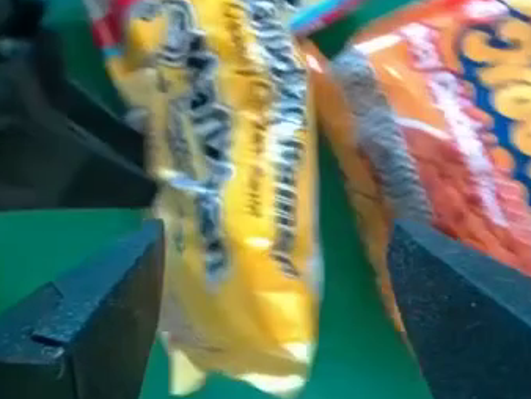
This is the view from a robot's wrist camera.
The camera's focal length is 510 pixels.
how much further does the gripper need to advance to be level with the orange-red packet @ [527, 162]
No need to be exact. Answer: About 5 cm.
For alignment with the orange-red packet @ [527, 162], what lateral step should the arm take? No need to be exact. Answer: 8 cm to the right.
